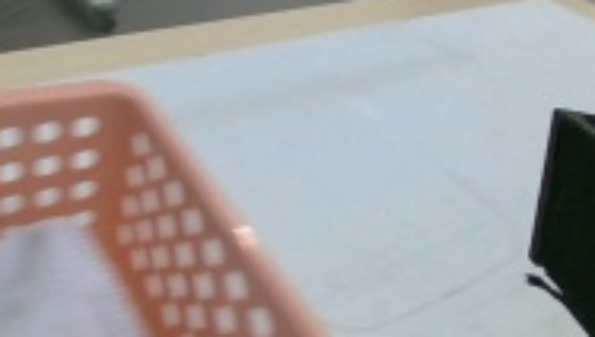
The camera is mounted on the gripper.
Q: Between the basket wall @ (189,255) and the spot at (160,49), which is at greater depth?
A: the spot at (160,49)
